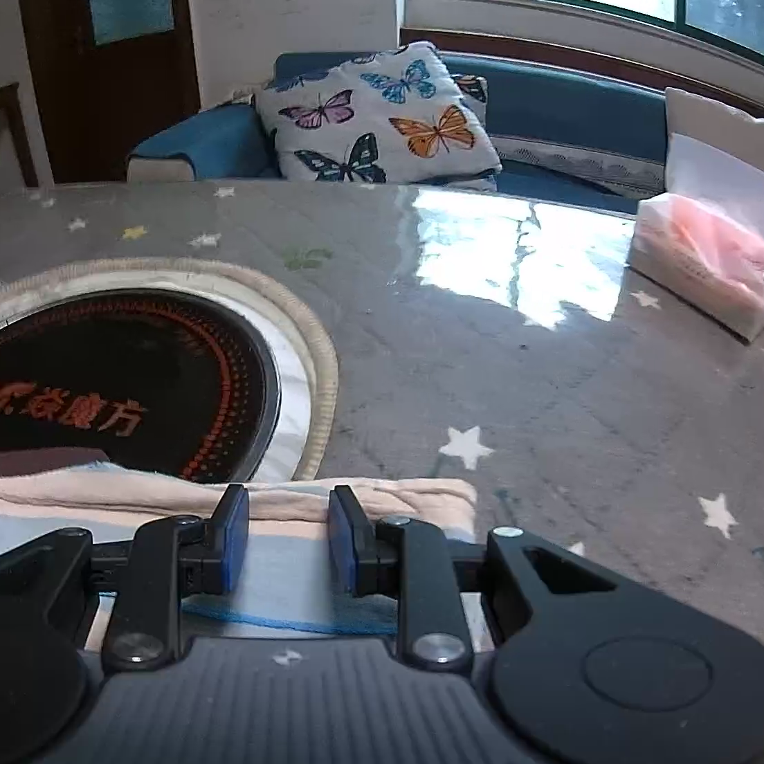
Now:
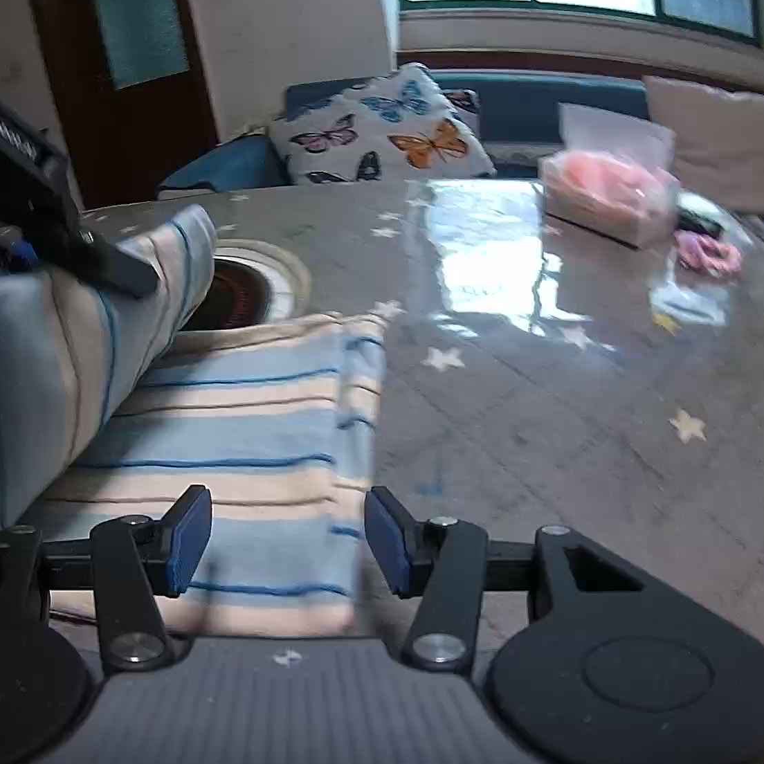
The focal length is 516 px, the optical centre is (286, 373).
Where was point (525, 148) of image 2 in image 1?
[533, 145]
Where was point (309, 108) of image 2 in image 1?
[303, 80]
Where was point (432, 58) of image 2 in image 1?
[438, 38]
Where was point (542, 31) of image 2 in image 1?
[556, 24]
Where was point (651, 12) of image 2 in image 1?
[672, 19]
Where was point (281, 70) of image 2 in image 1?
[273, 36]
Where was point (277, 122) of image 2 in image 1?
[267, 91]
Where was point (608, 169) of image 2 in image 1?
[724, 231]
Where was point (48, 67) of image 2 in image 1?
[24, 17]
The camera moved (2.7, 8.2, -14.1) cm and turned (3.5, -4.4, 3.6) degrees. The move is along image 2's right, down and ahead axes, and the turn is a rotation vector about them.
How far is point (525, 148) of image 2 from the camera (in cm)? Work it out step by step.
Same point in image 1: (533, 145)
Lens distortion: too large to triangulate
Depth by eye ≈ 158.7 cm
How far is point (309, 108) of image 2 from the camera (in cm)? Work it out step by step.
Same point in image 1: (303, 80)
Lens distortion: too large to triangulate
Depth by eye ≈ 162.3 cm
